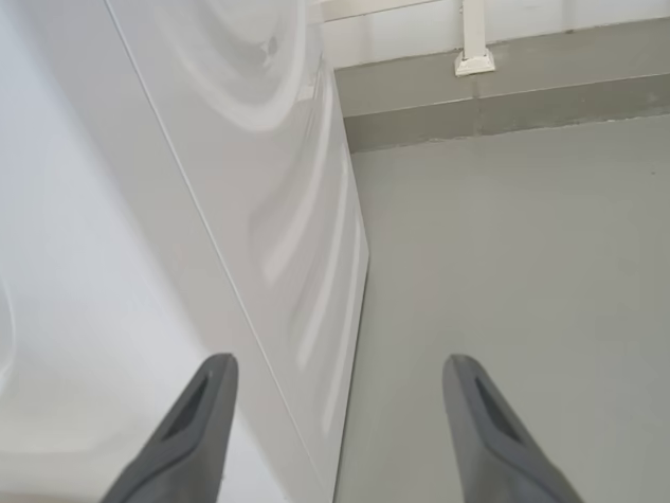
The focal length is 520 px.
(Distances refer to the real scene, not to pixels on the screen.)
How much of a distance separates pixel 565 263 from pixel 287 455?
1.472ft

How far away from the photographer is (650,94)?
83.4 cm

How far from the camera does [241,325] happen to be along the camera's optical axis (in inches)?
11.88

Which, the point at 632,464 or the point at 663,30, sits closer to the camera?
the point at 632,464

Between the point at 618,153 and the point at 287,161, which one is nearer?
the point at 287,161

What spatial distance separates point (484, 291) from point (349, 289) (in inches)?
6.98

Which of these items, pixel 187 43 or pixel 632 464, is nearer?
pixel 187 43

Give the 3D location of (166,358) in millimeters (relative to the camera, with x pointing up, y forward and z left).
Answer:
(-56, 265, 88)

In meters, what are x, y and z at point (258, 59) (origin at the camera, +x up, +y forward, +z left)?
(0.127, 0.353, 0.052)

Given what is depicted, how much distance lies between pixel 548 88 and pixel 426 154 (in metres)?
0.217

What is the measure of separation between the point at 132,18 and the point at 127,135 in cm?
5.0

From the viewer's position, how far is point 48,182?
0.660 feet

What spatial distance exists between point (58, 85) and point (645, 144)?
2.769ft

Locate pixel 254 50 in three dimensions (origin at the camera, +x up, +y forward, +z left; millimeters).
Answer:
(131, 347, 53)

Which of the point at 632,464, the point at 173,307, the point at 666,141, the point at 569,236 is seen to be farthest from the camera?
the point at 666,141

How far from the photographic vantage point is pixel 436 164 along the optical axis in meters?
0.886

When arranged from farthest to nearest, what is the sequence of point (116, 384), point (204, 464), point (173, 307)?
point (116, 384), point (173, 307), point (204, 464)

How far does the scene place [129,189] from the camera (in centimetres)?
21.0

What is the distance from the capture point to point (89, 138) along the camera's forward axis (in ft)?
0.625

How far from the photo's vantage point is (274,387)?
0.345m

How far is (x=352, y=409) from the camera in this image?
0.541 m

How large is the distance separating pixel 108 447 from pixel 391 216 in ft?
1.800

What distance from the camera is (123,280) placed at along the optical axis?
23.0cm
